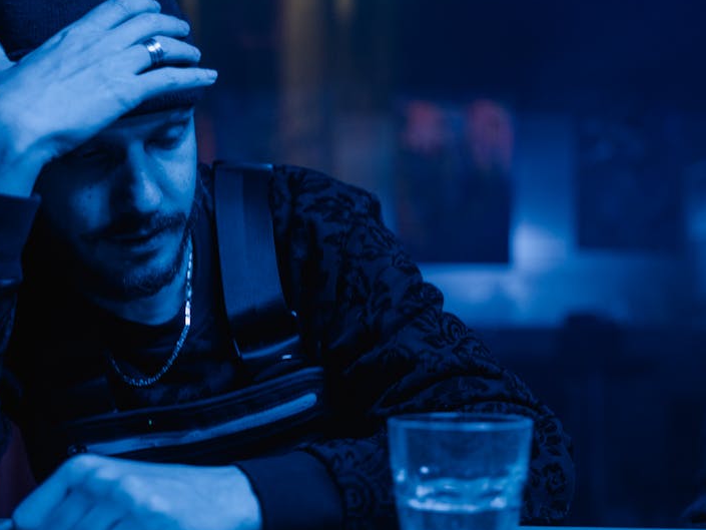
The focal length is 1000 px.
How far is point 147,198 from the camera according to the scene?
3.50ft

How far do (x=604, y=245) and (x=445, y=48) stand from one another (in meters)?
1.52

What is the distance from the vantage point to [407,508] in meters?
0.69

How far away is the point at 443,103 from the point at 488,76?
0.34 meters

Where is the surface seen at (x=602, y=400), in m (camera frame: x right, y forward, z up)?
(1.28, 5.12, -0.69)

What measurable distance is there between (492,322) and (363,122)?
1406 mm

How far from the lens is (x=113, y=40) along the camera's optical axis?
107 centimetres

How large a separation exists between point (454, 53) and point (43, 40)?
4.98 m

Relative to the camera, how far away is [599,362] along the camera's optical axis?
503cm

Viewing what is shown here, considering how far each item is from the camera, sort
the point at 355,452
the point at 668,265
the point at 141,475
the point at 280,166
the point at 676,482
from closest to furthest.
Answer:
the point at 141,475
the point at 355,452
the point at 280,166
the point at 676,482
the point at 668,265

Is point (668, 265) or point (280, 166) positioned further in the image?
point (668, 265)

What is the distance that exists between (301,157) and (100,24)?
15.4 ft

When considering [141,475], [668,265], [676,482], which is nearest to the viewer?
[141,475]

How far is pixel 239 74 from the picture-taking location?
5798 mm

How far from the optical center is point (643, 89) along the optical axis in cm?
605

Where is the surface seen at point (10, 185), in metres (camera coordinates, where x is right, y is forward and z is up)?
(-0.34, 0.99, 0.08)

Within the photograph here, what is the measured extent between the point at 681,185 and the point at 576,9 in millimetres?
1281

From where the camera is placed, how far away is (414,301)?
119 centimetres

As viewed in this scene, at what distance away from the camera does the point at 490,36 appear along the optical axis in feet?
19.1

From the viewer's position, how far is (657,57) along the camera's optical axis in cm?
599

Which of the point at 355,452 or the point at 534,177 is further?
the point at 534,177

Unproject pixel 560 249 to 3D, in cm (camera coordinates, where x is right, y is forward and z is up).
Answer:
(125, 602, 9)

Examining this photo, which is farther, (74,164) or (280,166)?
(280,166)
